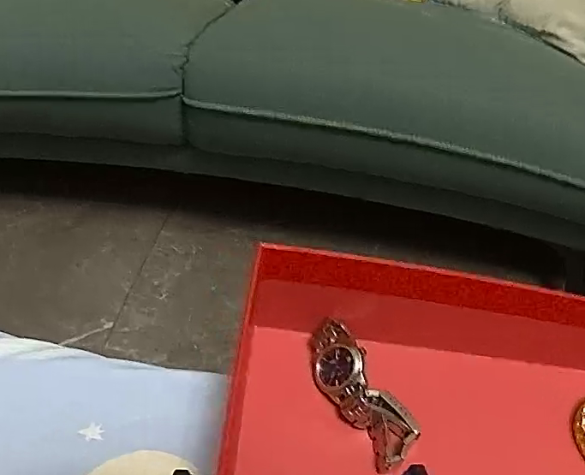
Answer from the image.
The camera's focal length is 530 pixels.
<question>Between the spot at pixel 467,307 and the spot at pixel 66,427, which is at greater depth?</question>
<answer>The spot at pixel 467,307.</answer>
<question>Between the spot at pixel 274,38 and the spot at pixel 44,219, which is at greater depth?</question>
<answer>The spot at pixel 44,219.</answer>
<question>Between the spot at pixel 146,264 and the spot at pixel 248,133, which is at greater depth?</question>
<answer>The spot at pixel 146,264.</answer>
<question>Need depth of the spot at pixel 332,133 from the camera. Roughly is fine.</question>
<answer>~65 cm.</answer>
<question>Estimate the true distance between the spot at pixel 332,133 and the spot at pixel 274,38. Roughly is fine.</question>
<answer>~15 cm.</answer>
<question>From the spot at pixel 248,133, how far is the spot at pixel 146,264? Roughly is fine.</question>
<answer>~30 cm.</answer>
